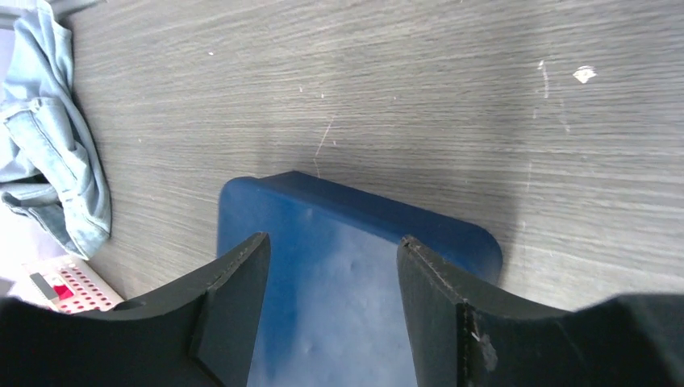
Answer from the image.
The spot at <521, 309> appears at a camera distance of 6.8 cm.
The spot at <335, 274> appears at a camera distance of 20.5 cm.
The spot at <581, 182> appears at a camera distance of 17.8 cm.
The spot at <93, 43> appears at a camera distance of 43.2 cm.
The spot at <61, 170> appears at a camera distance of 48.4 cm.
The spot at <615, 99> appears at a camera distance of 16.4 cm.
